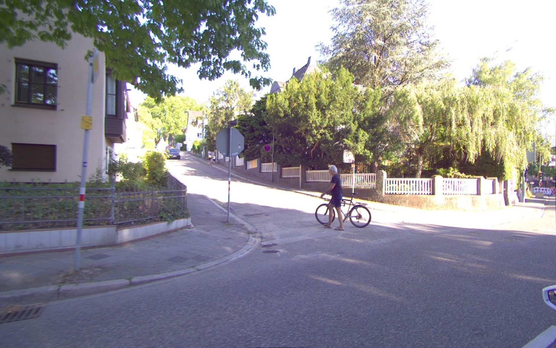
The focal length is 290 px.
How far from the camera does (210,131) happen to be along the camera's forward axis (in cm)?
4364

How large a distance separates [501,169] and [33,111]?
2510 centimetres

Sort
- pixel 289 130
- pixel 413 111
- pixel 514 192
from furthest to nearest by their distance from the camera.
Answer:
1. pixel 514 192
2. pixel 289 130
3. pixel 413 111

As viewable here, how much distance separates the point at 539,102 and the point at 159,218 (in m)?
37.8

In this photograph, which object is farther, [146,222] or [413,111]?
[413,111]

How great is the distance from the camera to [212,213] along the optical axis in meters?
9.68

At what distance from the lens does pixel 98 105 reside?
12316 millimetres

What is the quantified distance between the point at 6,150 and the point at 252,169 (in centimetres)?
1958

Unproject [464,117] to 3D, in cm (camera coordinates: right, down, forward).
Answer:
(866, -265, 1342)

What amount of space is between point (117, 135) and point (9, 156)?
459cm

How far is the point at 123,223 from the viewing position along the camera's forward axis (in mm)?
6087

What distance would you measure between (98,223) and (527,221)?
14.0 m

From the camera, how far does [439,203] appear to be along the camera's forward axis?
14.8m

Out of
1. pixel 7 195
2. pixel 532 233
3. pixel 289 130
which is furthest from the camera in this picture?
pixel 289 130

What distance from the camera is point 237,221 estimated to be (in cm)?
894

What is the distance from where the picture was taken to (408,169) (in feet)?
82.5

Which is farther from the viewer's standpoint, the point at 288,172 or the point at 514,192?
the point at 514,192

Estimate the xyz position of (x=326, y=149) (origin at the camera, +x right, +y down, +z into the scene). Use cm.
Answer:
(295, -164, 1813)

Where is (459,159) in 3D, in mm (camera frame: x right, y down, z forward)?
(12904, -1138, 20545)

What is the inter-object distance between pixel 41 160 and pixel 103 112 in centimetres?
302

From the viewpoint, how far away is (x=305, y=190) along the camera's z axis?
18.2m

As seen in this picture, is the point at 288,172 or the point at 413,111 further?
the point at 288,172

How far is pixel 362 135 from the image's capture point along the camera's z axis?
1583 centimetres
